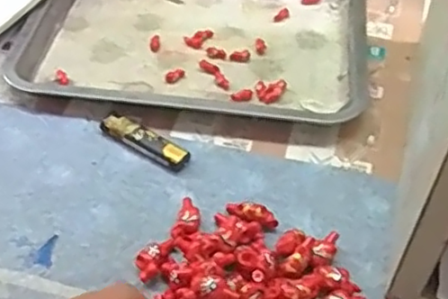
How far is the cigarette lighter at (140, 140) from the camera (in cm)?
51.7
